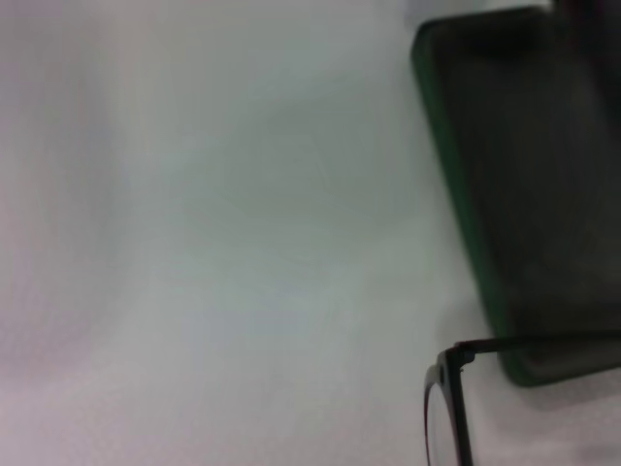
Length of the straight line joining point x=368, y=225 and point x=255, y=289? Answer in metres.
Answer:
0.055 metres
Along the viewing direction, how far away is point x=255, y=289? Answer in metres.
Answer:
0.241 metres
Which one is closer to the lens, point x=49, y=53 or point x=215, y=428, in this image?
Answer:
point x=215, y=428
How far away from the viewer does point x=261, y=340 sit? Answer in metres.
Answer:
0.236 metres
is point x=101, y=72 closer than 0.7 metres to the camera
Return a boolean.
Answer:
true
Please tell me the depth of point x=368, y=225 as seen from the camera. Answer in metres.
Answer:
0.253 metres
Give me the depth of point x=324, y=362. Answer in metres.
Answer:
0.236 metres
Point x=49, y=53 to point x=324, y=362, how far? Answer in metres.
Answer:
0.182 metres
